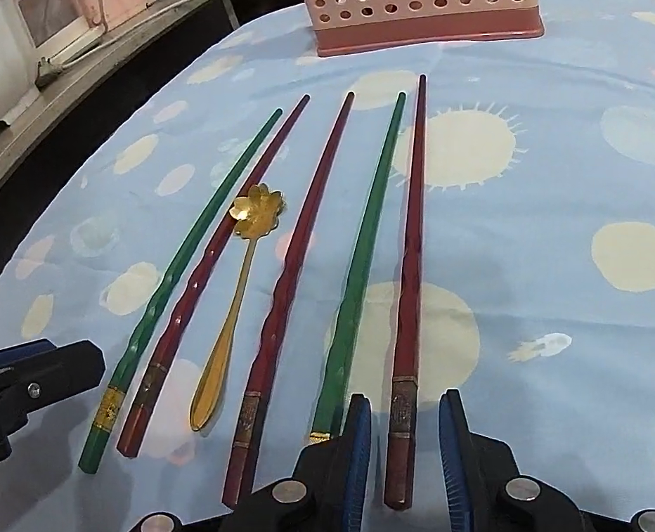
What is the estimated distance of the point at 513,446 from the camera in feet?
0.35

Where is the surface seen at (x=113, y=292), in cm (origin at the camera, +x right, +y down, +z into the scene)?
(-11.8, 1.2, 21.8)

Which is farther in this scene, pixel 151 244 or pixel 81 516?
pixel 151 244

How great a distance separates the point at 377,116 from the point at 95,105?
0.49 meters

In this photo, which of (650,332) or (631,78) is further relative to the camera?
(631,78)

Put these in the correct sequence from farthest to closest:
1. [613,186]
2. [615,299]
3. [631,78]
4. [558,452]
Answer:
[631,78], [613,186], [615,299], [558,452]

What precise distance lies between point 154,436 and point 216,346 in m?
0.04

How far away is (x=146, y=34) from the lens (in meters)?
0.45

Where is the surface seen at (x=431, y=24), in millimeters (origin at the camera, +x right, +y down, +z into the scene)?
(70, -184, 288)

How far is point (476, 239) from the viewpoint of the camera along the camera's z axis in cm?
15.9

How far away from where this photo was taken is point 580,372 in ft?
0.37

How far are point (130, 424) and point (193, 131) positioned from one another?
228mm

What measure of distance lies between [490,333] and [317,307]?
6.5 cm

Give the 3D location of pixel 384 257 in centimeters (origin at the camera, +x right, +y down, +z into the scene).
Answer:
(2.2, -0.3, 16.8)

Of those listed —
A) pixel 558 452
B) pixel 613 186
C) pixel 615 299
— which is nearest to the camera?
pixel 558 452

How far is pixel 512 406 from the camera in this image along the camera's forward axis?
0.11m

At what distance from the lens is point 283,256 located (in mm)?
188

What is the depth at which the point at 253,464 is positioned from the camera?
0.13m

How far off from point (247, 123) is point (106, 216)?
117 mm

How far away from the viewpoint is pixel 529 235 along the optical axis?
0.15 m

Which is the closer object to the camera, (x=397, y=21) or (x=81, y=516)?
(x=81, y=516)

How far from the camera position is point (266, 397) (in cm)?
14.4

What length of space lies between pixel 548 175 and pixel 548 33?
17.8 centimetres
